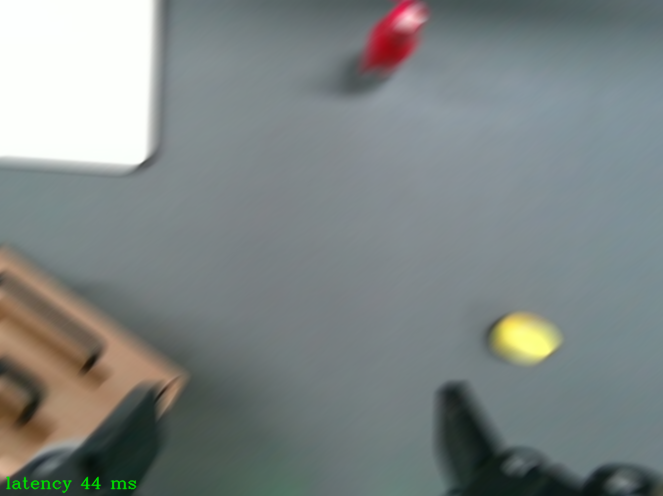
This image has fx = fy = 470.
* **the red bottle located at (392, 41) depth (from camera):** 49.3 cm
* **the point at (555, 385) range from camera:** 71.3 cm
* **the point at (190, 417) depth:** 68.9 cm
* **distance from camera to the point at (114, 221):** 64.2 cm
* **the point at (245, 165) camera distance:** 64.2 cm
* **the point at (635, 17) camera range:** 64.3 cm
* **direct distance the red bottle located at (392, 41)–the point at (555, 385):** 54.9 cm
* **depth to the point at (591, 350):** 70.8 cm
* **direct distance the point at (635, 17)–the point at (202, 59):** 59.8 cm
